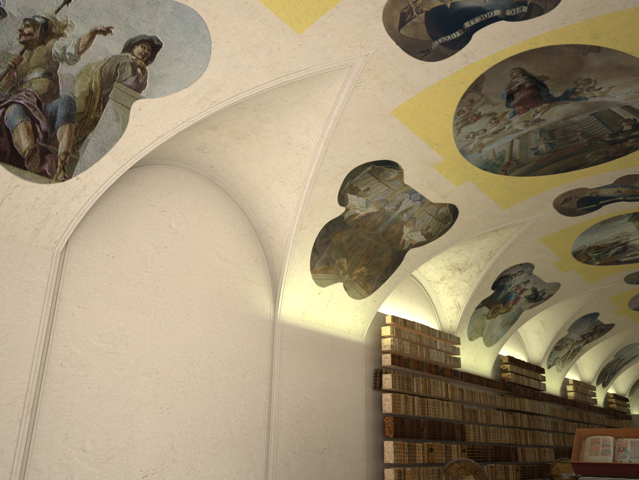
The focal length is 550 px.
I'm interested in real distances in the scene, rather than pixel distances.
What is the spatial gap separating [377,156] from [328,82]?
2.19 metres

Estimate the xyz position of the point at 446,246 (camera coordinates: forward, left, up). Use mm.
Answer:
(14254, -3272, 116)

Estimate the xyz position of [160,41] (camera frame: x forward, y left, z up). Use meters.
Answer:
(7.50, 2.15, 2.83)

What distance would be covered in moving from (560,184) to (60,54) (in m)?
10.7

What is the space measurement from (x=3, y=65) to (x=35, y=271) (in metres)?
2.74

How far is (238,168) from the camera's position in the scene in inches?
421

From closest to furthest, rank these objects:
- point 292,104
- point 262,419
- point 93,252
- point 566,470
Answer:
point 93,252 → point 292,104 → point 262,419 → point 566,470

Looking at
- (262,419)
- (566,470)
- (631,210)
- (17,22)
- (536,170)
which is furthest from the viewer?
(566,470)

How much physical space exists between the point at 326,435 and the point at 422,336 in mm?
4423

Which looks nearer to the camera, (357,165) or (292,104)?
(292,104)

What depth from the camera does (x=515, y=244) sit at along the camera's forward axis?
1542cm

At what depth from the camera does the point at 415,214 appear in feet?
41.7

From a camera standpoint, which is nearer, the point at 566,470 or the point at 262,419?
the point at 262,419

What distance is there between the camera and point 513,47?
8633 mm

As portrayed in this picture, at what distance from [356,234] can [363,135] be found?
273cm

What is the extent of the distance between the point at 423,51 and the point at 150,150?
14.8 feet

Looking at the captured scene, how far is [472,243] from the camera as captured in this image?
15283 mm

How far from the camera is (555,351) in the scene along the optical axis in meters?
23.4

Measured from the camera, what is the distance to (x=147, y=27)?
23.9ft

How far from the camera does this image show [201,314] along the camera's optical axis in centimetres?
1006

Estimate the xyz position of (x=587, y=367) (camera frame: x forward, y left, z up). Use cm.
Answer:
(2868, -1389, -604)

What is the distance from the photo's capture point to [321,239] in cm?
1171
